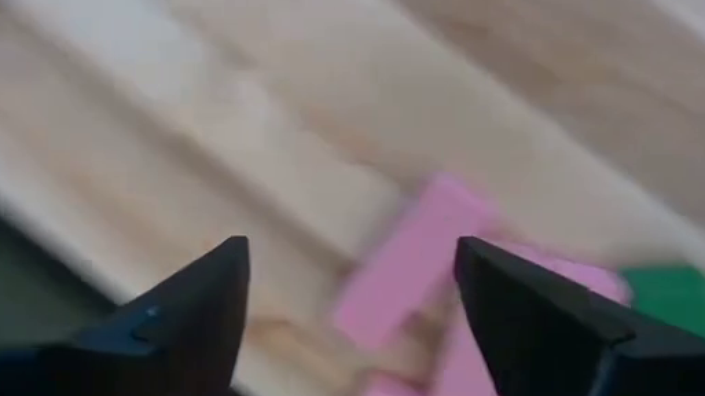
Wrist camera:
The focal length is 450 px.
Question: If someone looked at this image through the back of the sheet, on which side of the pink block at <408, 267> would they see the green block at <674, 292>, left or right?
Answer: left

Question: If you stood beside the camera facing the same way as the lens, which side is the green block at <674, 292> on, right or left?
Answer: right

